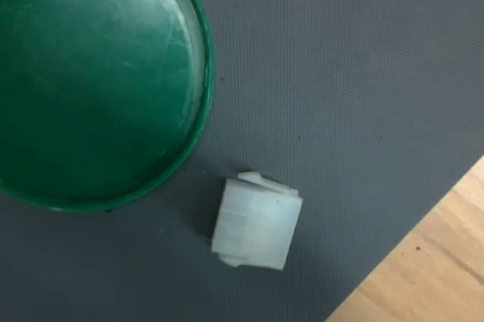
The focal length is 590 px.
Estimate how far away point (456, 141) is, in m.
0.190
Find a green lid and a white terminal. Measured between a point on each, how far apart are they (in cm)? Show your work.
Green lid: pixel (72, 94), depth ≈ 18.8 cm
White terminal: pixel (261, 208), depth ≈ 18.6 cm
Offset across the image ≈ 6.9 cm
Depth offset = 18.8 − 18.6 = 0.2 cm
Total distance = √(offset across the image² + depth offset²) = √(6.9² + 0.2²) = 6.9 cm
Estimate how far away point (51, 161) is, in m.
0.193
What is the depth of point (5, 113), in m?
0.190
